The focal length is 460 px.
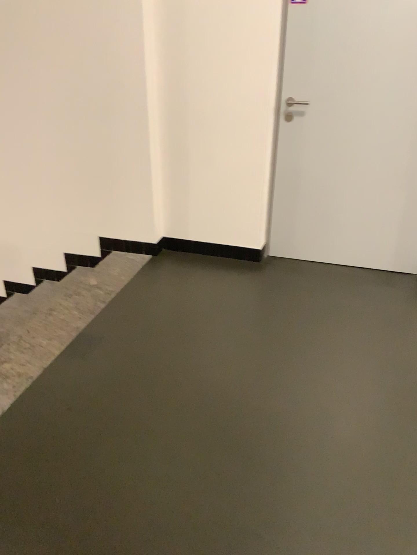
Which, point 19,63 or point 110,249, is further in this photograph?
point 110,249

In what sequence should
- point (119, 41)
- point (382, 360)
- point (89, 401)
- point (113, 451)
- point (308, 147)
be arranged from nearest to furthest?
point (113, 451) < point (89, 401) < point (382, 360) < point (119, 41) < point (308, 147)

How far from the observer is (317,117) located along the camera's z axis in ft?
8.99

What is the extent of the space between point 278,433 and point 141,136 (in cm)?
195

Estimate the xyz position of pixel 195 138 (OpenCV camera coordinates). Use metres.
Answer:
(-0.08, -0.83, 2.90)

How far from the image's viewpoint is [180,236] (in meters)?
3.26

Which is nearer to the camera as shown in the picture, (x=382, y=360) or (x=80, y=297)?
(x=382, y=360)

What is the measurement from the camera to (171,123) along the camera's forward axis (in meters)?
2.91

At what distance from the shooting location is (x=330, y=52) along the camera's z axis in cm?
257

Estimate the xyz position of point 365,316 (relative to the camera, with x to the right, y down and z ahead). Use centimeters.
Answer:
(87, 25, 255)

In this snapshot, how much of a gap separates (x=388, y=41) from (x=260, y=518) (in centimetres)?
238

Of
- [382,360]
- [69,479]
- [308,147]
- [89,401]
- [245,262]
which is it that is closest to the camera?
[69,479]

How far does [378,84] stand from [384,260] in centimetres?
108

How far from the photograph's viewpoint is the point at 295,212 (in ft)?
10.0

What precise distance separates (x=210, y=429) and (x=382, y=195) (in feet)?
5.98

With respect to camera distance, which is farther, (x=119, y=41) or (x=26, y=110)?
(x=26, y=110)

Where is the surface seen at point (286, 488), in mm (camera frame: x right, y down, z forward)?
(270, 740, 1582)

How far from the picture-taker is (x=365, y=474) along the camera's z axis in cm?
163

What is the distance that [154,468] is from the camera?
165 centimetres

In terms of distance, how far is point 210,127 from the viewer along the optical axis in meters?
2.84

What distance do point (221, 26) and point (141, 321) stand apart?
66.4 inches

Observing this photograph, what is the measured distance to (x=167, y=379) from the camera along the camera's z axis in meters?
2.07

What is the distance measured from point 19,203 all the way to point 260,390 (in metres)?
2.31
